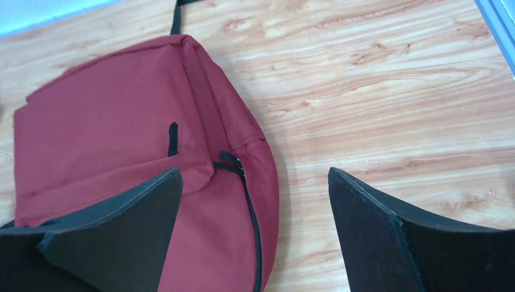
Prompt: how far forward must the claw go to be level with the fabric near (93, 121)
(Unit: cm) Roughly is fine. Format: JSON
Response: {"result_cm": 14}

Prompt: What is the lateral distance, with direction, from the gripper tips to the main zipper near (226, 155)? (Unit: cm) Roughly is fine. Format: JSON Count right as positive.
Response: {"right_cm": -3}

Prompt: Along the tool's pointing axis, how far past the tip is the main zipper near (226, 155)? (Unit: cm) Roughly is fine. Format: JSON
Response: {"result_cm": 11}

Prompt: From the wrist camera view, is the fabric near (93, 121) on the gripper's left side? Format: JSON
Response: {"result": true}

